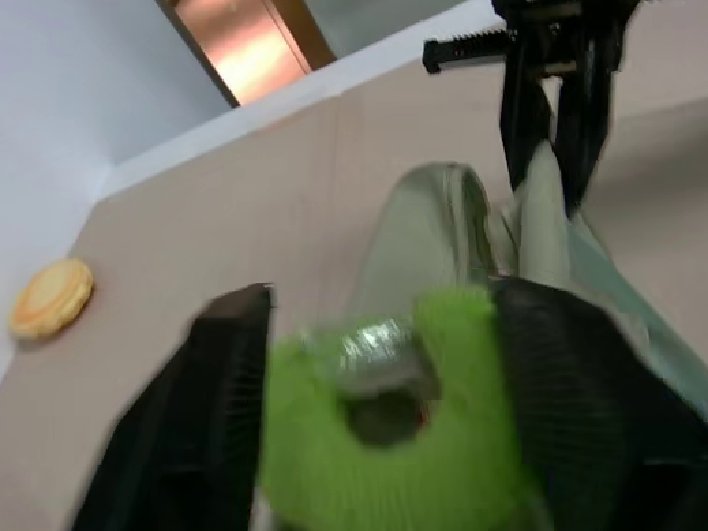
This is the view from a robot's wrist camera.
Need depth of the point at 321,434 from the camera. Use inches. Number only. 4.4
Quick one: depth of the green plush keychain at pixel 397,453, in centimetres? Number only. 10.0
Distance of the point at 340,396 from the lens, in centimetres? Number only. 11.7
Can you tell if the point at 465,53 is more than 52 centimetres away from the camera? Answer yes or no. no
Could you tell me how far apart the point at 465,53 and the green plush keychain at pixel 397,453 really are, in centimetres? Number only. 17.3
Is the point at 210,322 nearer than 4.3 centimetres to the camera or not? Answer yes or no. no
